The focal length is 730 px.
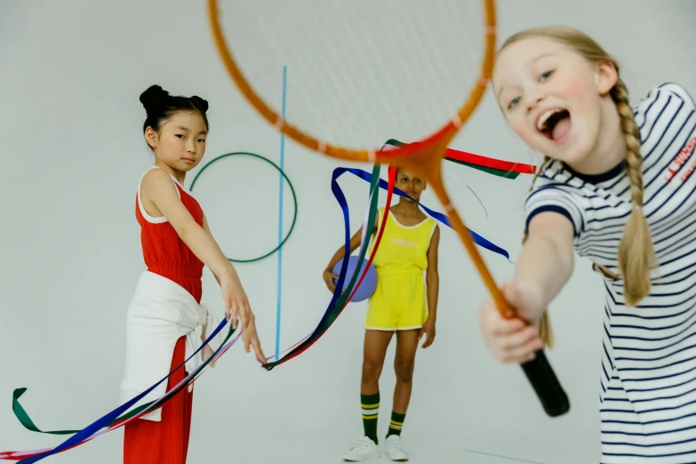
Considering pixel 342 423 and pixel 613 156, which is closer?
pixel 613 156

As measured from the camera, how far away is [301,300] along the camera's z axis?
3.69 metres

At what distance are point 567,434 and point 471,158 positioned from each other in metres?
1.72

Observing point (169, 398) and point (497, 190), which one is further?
point (497, 190)

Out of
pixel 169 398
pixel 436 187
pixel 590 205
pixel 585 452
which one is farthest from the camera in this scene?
pixel 585 452

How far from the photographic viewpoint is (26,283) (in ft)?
12.0

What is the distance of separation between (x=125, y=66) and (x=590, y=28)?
2.34 metres

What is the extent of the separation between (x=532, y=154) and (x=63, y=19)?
10.2 ft

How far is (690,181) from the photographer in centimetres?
110

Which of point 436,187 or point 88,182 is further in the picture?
point 88,182

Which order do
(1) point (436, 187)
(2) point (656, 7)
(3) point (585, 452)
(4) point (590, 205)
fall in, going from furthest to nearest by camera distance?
(2) point (656, 7)
(3) point (585, 452)
(4) point (590, 205)
(1) point (436, 187)

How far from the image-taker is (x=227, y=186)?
3.70 meters

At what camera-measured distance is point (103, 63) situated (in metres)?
3.72

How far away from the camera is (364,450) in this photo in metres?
2.90

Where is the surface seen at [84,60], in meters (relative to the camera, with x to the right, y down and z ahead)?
(-1.34, -0.88, 3.72)

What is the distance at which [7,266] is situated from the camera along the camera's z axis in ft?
12.0

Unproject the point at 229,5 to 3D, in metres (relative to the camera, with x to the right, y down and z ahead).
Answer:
(-0.16, -0.31, 1.00)

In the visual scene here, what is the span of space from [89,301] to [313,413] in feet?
4.16

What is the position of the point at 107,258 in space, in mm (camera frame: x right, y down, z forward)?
(-1215, 132, 3684)

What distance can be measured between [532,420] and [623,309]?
7.73 feet

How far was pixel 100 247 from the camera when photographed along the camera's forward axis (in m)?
3.68

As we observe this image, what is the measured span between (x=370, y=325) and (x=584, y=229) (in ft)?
6.23

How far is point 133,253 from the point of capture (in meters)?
3.71
